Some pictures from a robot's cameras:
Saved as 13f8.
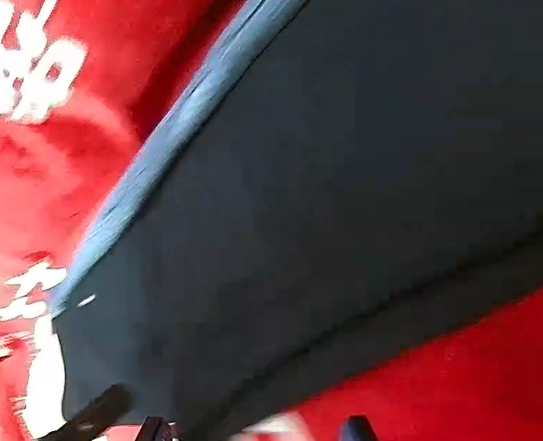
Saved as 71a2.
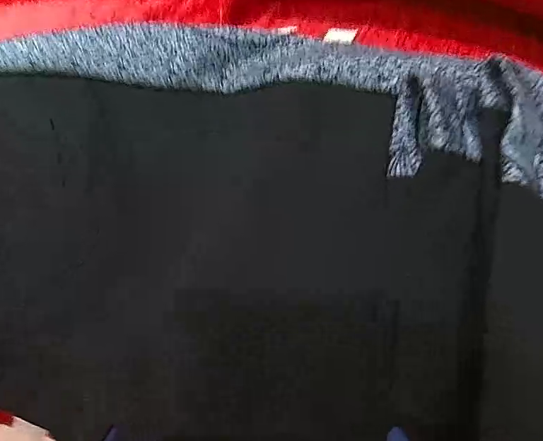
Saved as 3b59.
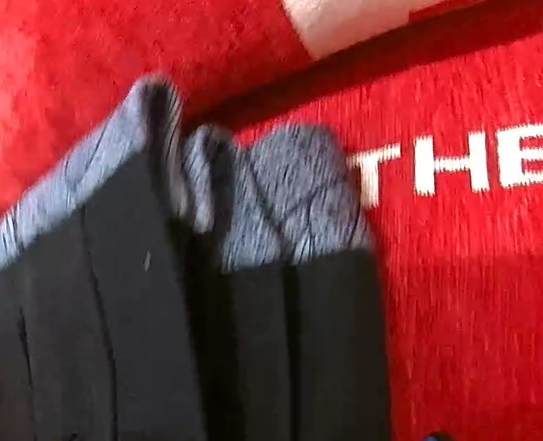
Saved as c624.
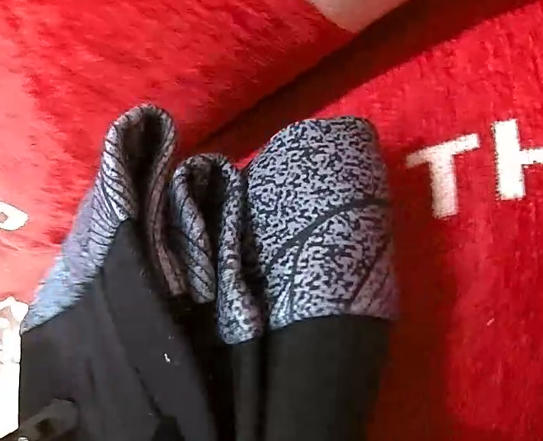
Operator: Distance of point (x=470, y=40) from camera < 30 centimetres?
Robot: Yes.
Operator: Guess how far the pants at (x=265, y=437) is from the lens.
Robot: 9.5 centimetres.
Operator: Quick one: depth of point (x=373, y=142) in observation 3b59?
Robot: 17.6 centimetres.
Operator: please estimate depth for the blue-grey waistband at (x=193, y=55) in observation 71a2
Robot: 17.9 centimetres.
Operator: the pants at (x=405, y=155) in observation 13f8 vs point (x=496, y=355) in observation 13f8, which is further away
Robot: The pants at (x=405, y=155) in observation 13f8.
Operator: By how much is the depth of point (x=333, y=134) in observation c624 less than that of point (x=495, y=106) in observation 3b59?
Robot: 4.2 centimetres.
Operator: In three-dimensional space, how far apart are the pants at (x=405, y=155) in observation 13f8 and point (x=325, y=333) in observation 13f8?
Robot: 9.2 centimetres.
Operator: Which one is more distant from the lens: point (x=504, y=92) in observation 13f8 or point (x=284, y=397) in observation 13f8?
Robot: Point (x=284, y=397) in observation 13f8.
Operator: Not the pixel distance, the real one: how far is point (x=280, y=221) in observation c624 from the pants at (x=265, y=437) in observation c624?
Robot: 5.4 centimetres.
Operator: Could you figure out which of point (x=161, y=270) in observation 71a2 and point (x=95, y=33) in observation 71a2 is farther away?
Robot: Point (x=95, y=33) in observation 71a2.
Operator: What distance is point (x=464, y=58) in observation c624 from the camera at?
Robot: 12.7 centimetres.
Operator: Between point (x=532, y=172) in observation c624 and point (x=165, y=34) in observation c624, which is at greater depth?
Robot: Point (x=165, y=34) in observation c624.
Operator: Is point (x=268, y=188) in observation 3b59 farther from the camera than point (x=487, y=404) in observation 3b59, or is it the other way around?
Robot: Point (x=268, y=188) in observation 3b59.
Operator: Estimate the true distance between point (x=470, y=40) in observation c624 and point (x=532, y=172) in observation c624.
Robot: 4.9 centimetres.
